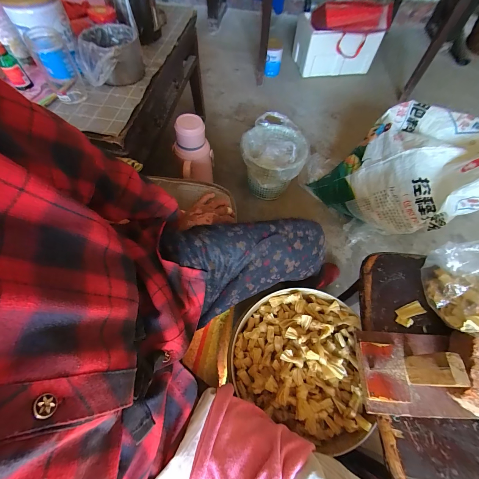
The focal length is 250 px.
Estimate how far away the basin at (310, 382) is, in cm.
50.2
